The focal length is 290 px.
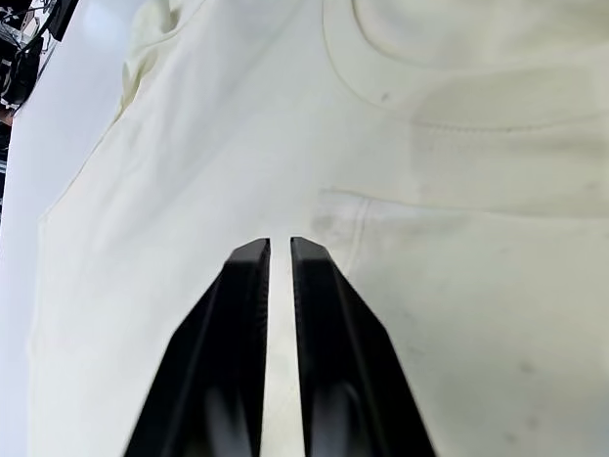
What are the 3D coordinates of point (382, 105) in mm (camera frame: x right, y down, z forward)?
(33, -52, 127)

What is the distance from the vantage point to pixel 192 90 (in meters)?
0.229

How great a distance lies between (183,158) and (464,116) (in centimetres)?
18.2

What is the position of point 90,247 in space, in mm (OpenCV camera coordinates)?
(-201, 18, 276)

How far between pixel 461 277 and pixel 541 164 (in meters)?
0.038

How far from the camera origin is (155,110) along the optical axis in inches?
10.01

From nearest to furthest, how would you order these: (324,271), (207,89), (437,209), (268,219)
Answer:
(324,271)
(437,209)
(268,219)
(207,89)

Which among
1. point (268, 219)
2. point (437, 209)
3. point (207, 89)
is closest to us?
point (437, 209)

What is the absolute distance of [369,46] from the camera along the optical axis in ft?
0.455

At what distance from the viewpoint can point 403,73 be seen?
12.5 cm

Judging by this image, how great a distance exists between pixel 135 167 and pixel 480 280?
268 mm

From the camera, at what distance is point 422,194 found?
0.351 ft

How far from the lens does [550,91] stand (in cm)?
8.8

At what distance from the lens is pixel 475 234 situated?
9.3 centimetres

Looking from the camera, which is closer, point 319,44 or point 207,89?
point 319,44

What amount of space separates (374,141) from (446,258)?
0.057 metres

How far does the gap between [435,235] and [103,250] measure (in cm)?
27.4

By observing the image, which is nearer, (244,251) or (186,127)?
(244,251)

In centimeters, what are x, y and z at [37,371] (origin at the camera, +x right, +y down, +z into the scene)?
(-27.2, 14.6, 28.9)

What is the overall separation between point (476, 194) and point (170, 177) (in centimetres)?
20.0

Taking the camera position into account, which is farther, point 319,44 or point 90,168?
point 90,168

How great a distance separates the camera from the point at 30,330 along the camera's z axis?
0.322m

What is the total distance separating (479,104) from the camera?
10.2 centimetres
